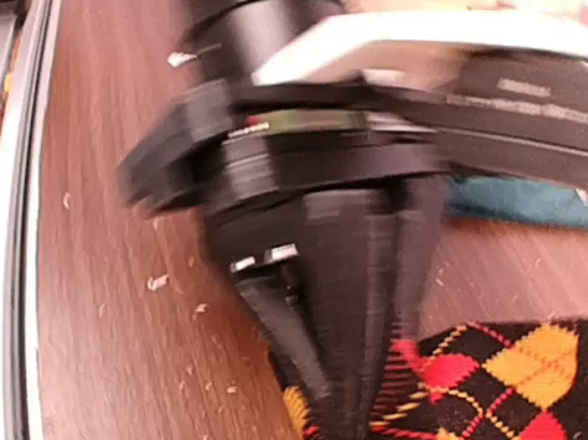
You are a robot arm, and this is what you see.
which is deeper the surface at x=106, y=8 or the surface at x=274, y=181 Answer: the surface at x=106, y=8
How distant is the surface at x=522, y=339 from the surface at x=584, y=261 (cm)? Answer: 10.9 cm
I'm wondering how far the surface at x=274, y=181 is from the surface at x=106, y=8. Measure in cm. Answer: 31.2 cm
